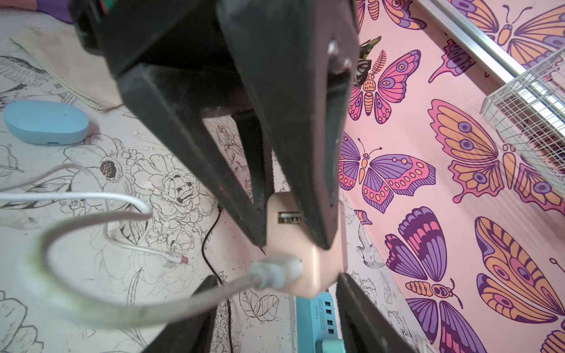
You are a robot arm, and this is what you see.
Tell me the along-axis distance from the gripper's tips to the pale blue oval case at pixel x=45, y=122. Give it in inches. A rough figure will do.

5in

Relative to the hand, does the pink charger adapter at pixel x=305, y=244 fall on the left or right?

right

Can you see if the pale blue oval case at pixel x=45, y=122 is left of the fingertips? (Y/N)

Y

